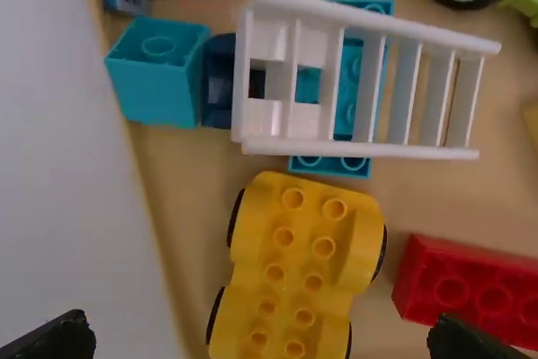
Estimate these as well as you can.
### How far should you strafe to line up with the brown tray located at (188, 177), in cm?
3.4 cm left.

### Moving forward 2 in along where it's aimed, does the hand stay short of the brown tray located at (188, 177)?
Yes.

